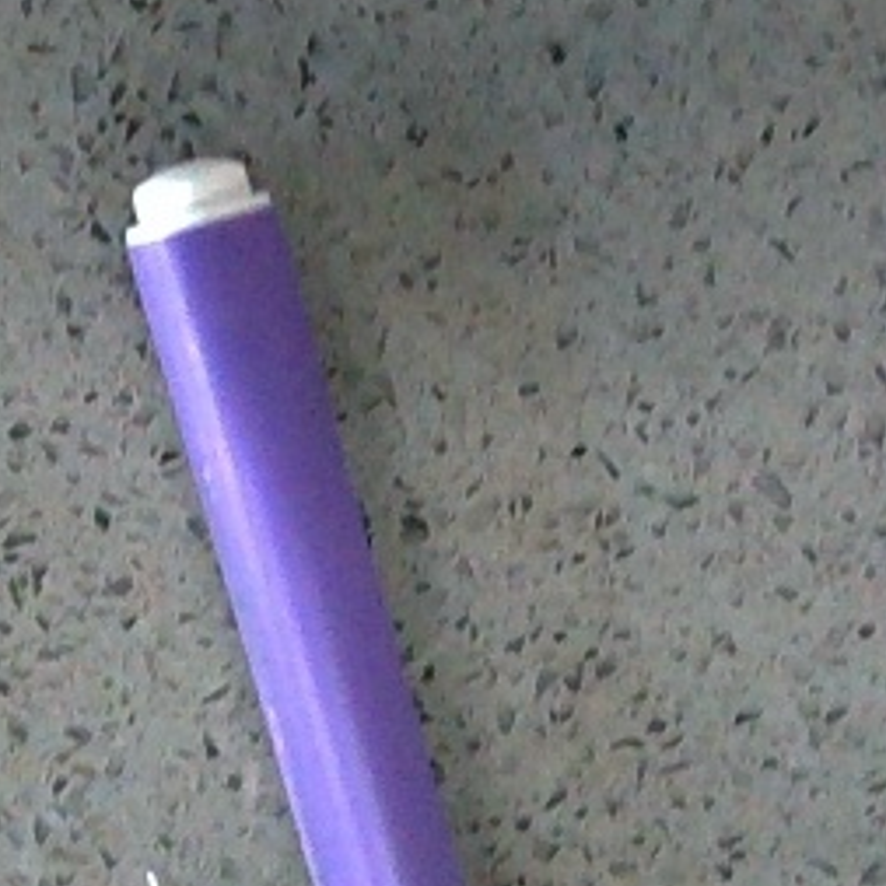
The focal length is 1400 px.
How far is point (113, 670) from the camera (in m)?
0.151
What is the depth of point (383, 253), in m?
0.149
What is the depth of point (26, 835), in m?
0.152
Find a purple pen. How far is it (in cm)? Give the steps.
Position in the image: (211, 253)
Edges: (253, 665), (391, 625)
Apparent size = √((391 − 253)² + (665 − 625)²) = 144 px
Real size ≈ 1.4 cm
Distance from the camera = focal length × real size ÷ apparent size = 1400 × 1.4 ÷ 144 = 13.6 cm
